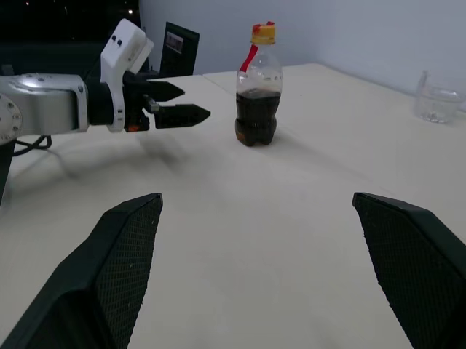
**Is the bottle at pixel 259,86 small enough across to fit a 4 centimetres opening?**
No.

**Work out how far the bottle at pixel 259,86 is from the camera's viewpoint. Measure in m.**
0.375 metres.

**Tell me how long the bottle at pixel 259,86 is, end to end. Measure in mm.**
154 millimetres.

